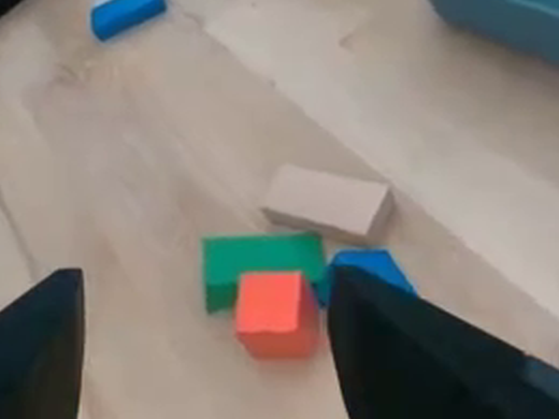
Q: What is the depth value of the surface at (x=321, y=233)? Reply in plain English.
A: Looking through the camera, the surface at (x=321, y=233) is about 363 millimetres away.
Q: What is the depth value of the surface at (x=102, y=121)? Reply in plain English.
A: Looking through the camera, the surface at (x=102, y=121) is about 476 millimetres away.
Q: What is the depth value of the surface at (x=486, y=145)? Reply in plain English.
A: Looking through the camera, the surface at (x=486, y=145) is about 368 millimetres away.
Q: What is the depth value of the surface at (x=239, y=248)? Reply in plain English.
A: Looking through the camera, the surface at (x=239, y=248) is about 356 millimetres away.
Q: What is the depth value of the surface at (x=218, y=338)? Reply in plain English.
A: Looking through the camera, the surface at (x=218, y=338) is about 351 millimetres away.
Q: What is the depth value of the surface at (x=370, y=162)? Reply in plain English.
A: Looking through the camera, the surface at (x=370, y=162) is about 384 millimetres away.
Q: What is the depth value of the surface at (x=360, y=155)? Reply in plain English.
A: The distance from the camera to the surface at (x=360, y=155) is 387 millimetres.
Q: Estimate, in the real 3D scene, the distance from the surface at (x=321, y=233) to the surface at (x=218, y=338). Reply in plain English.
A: From the surface at (x=321, y=233) to the surface at (x=218, y=338) it is 74 millimetres.
